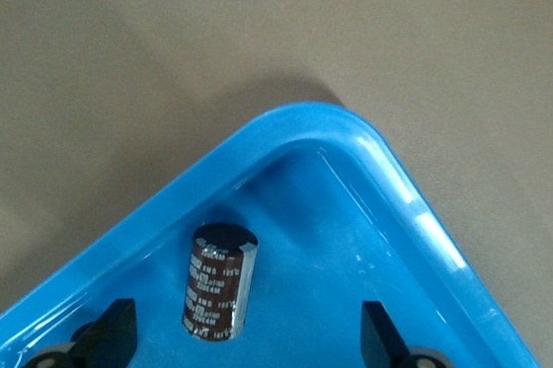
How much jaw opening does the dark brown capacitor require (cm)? roughly 3 centimetres
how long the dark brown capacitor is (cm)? Looks like 5 centimetres.
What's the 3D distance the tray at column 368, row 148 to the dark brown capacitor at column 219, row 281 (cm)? It comes to 8 centimetres.
